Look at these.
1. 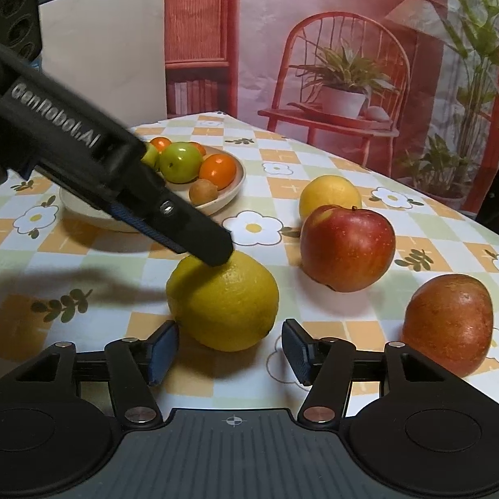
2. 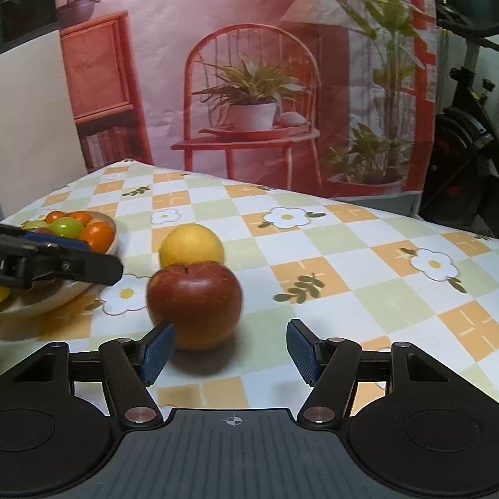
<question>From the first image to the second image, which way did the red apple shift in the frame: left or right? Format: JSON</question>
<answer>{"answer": "left"}</answer>
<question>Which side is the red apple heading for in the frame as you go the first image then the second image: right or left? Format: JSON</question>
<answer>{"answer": "left"}</answer>
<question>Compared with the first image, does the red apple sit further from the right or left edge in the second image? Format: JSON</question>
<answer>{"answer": "right"}</answer>
